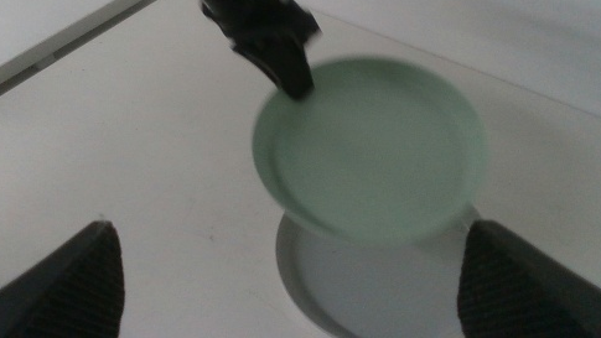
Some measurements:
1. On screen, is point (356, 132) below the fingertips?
no
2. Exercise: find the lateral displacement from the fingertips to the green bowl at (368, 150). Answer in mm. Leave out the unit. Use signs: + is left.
-76
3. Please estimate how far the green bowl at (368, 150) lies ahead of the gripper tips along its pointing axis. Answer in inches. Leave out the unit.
12.1
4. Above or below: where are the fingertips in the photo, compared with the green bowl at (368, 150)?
below
